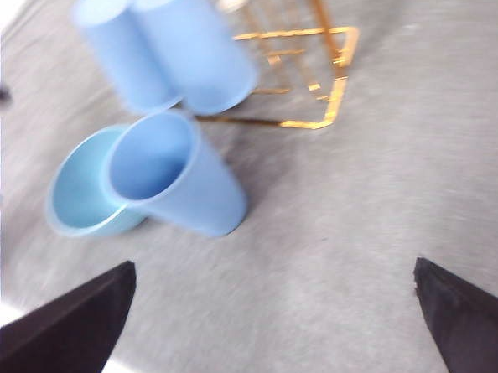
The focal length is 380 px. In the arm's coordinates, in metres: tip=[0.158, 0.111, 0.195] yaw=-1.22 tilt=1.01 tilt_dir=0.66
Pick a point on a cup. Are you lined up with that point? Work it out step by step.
Cup: pixel (180, 183)
Where the gripper would land if lowered straight down: (386, 352)
Gap right in the picture: about -0.104 m
Gap up in the picture: about 0.099 m
Picture right, in the arm's axes = (cos(yaw), sin(yaw)) = (cos(-1.22), sin(-1.22)) = (0.344, -0.939)
Picture up, in the arm's axes = (-sin(yaw), cos(yaw)) = (0.939, 0.344)
Move = gap right * picture right + gap up * picture up = -0.104 * (0.344, -0.939) + 0.099 * (0.939, 0.344) = (0.057, 0.132) m
Goal = tip + move = (0.158, 0.111) + (0.057, 0.132) = (0.215, 0.243) m
Length of the move = sqrt(0.057^2 + 0.132^2) = 0.144 m
Lined up (within 0.02 m)? 0.144 >= 0.02, so no
